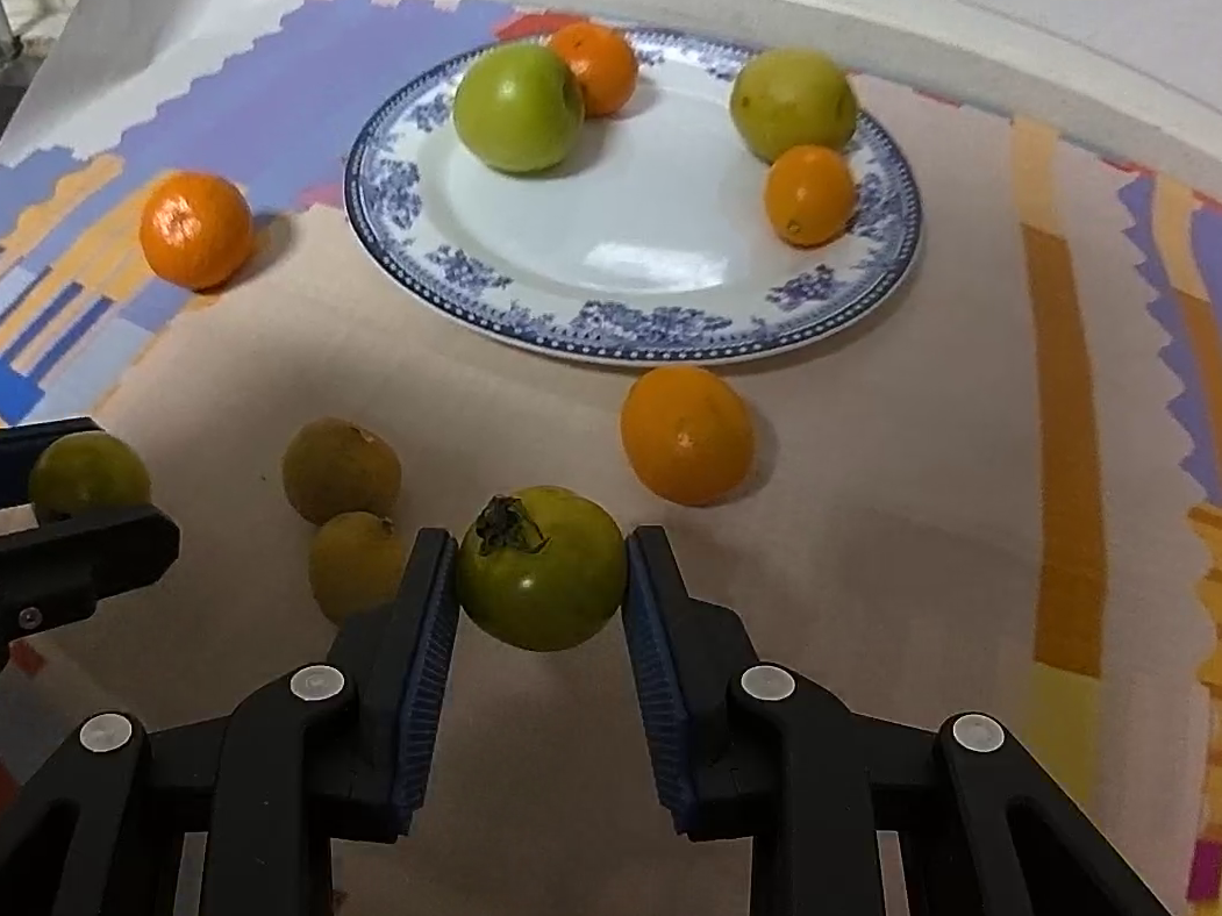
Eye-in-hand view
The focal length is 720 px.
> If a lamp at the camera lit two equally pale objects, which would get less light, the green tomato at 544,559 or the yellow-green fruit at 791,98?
The yellow-green fruit
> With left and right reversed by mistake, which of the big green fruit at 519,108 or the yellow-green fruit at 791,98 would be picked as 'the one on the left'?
The yellow-green fruit
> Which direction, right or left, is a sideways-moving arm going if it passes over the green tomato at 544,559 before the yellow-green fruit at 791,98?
Right
